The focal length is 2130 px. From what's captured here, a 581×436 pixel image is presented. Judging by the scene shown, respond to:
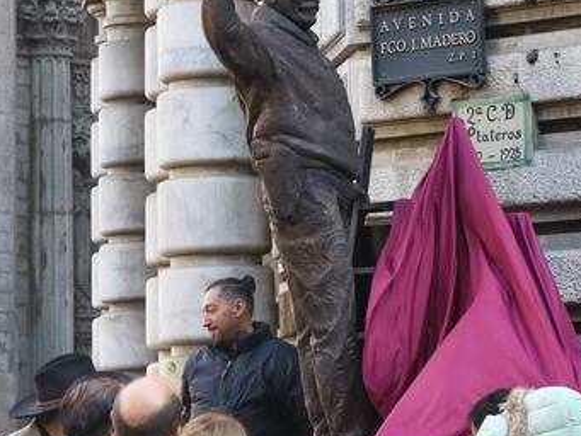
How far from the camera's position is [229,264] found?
12.1 meters

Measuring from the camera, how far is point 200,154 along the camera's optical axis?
40.1 feet

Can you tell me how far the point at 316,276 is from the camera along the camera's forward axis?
838 centimetres

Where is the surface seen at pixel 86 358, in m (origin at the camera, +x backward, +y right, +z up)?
(-7.33, -0.71, -0.49)

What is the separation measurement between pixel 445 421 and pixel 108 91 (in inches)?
357

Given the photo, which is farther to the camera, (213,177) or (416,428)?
(213,177)

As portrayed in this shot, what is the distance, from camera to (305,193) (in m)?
8.45

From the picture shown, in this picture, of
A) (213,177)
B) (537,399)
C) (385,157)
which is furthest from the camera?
(213,177)

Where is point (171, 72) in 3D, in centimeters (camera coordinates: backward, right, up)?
(-1256, -70, 86)

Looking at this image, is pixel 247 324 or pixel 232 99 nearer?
pixel 247 324

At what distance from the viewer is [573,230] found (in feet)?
31.1

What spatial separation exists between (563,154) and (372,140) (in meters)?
1.01

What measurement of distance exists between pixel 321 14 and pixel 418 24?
1108mm

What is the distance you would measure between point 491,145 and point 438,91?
413mm

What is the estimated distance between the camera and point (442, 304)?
27.1 ft

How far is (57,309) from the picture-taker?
29.0 metres

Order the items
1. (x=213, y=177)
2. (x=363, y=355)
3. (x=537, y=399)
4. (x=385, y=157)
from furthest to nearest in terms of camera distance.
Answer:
1. (x=213, y=177)
2. (x=385, y=157)
3. (x=363, y=355)
4. (x=537, y=399)

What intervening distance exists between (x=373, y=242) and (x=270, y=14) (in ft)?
3.35

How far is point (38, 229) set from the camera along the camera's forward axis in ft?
95.6

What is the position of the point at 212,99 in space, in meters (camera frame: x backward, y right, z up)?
(-12.35, -0.45, 0.69)

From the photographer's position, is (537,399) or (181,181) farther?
(181,181)

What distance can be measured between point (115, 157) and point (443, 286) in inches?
328

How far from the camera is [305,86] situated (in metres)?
8.52
